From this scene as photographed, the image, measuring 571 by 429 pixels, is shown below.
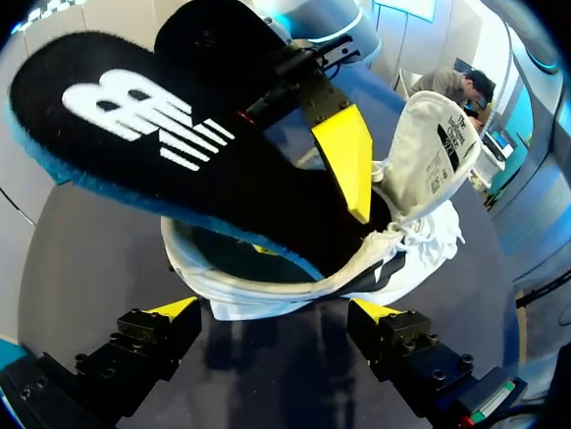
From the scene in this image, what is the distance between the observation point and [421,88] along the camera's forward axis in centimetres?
119.8

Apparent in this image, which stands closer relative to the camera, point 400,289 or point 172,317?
point 172,317

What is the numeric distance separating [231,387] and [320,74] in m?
0.245

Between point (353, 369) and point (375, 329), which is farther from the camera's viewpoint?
point (353, 369)

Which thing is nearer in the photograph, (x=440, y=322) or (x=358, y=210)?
(x=358, y=210)

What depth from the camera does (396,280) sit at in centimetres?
15.4

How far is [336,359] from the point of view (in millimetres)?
152

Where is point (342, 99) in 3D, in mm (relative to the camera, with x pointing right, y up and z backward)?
(26, 51, -80)

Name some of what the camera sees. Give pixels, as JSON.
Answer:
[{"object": "tongue", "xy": [434, 149]}]

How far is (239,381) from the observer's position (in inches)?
5.42

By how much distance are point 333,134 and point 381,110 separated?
0.441 m

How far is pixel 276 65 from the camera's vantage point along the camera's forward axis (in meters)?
0.101

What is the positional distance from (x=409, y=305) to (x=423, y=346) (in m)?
0.157

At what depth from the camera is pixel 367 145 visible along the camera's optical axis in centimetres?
7.8

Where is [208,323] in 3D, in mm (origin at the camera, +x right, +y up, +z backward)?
(-72, -103, -167)

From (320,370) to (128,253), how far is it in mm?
252

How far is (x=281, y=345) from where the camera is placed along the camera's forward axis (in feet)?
0.524

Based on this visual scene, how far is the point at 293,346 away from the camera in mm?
160
